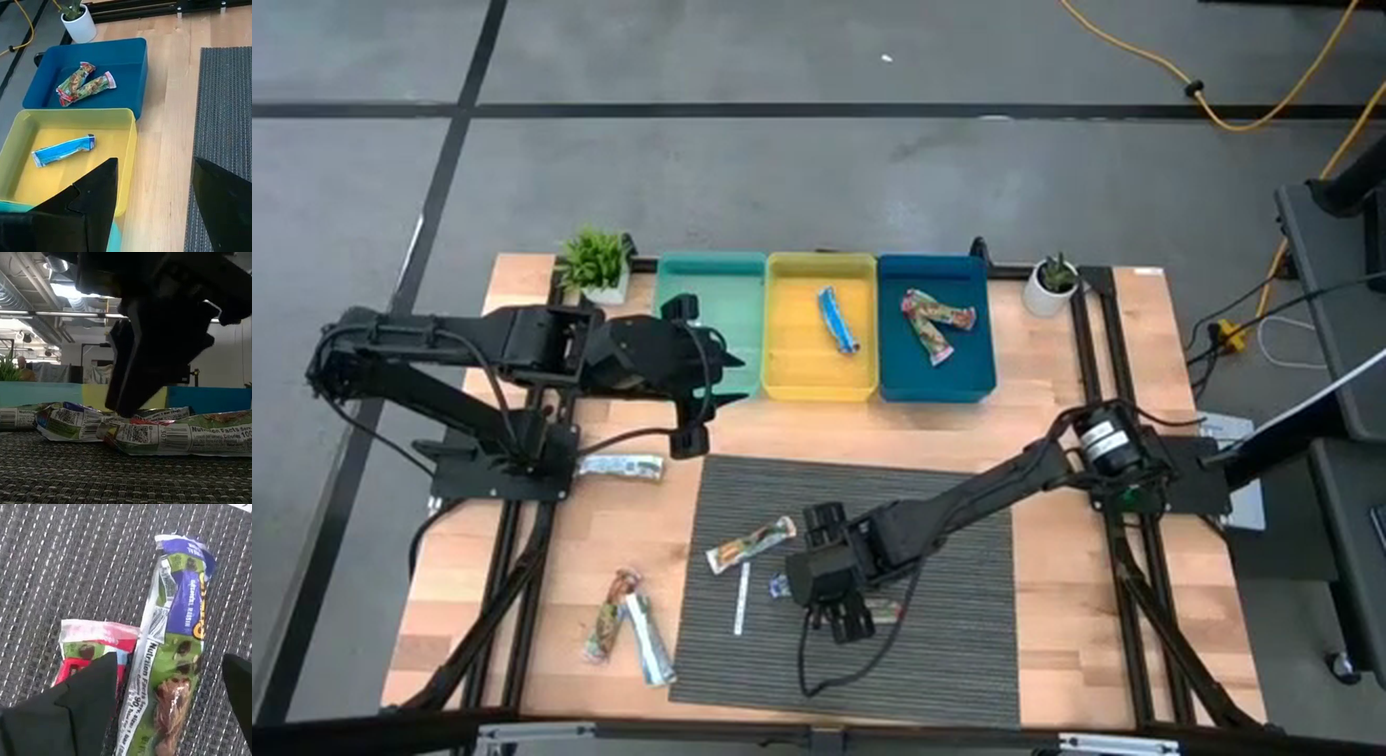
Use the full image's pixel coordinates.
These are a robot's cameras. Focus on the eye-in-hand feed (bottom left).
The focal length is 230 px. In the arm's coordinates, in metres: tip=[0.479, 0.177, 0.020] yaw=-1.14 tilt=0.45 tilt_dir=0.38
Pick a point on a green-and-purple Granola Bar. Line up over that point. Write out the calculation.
Green-and-purple Granola Bar: pixel (172, 678)
Spot straight below the gripper: (172, 668)
Offset right in the picture ≈ -0.001 m
Offset up in the picture ≈ -0.004 m
Picture right, in the arm's axes = (cos(yaw), sin(yaw)) = (cos(-1.14), sin(-1.14)) = (0.418, -0.909)
Picture up, in the arm's axes = (-sin(yaw), cos(yaw)) = (0.909, 0.418)
Move = offset right * picture right + offset up * picture up = -0.001 * (0.418, -0.909) + (-0.004) * (0.909, 0.418) = (-0.004, -0.001) m
Goal = tip + move = (0.479, 0.177) + (-0.004, -0.001) = (0.475, 0.176) m
Length of the move = sqrt((-0.004)^2 + (-0.001)^2) = 0.004 m
Already lined up (within 0.02 m)? 0.004 < 0.02, so yes
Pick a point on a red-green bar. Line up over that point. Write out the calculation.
Red-green bar: pixel (88, 642)
Spot straight below the gripper: (172, 668)
Offset right in the picture ≈ -0.041 m
Offset up in the picture ≈ 0.012 m
Picture right, in the arm's axes = (cos(yaw), sin(yaw)) = (cos(-1.14), sin(-1.14)) = (0.418, -0.909)
Picture up, in the arm's axes = (-sin(yaw), cos(yaw)) = (0.909, 0.418)
Move = offset right * picture right + offset up * picture up = -0.041 * (0.418, -0.909) + 0.012 * (0.909, 0.418) = (-0.006, 0.042) m
Goal = tip + move = (0.479, 0.177) + (-0.006, 0.042) = (0.473, 0.219) m
Length of the move = sqrt((-0.006)^2 + 0.042^2) = 0.042 m
Already lined up (within 0.02 m)? 0.042 >= 0.02, so no
